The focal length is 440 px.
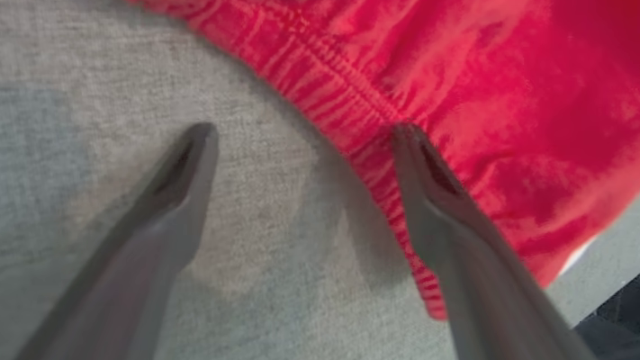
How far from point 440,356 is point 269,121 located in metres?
0.12

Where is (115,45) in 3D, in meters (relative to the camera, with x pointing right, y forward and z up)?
(-0.043, 0.087, 0.028)

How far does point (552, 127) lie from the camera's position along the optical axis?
0.478 ft

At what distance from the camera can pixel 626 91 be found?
0.14m

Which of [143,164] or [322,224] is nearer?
[143,164]

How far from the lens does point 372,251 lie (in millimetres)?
141

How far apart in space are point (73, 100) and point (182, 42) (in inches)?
1.03

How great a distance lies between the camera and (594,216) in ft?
0.48

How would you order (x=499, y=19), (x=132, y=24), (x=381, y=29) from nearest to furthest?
(x=132, y=24) → (x=381, y=29) → (x=499, y=19)

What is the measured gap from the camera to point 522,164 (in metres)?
0.14

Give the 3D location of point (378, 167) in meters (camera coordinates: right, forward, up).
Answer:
(0.016, 0.123, 0.004)

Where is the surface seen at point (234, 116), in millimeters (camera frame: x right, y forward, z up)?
(-21, 105, 15)

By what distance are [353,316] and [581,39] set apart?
0.12 meters

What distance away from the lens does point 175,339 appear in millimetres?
109

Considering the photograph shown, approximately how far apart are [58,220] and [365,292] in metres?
0.09

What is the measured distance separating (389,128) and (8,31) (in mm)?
90

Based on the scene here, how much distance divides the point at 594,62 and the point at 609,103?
1.5 cm

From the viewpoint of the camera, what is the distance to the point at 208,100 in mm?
100

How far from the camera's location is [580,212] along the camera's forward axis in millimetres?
142

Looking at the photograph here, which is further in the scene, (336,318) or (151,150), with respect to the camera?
(336,318)

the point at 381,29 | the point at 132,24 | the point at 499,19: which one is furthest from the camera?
the point at 499,19

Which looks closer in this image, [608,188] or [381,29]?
[381,29]

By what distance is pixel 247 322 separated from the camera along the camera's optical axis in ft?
0.39
